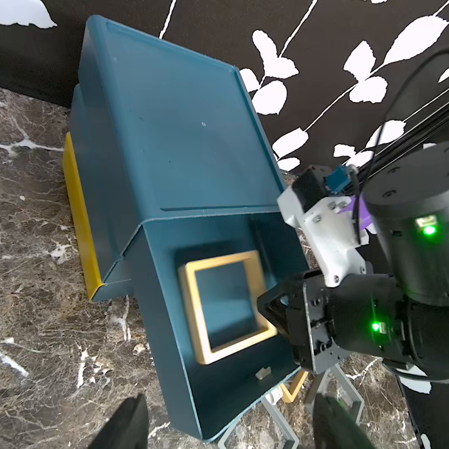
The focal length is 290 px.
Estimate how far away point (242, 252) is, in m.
0.347
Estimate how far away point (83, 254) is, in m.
0.363
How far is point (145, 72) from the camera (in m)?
0.274
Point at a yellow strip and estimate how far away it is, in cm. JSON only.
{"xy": [69, 158], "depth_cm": 37.4}
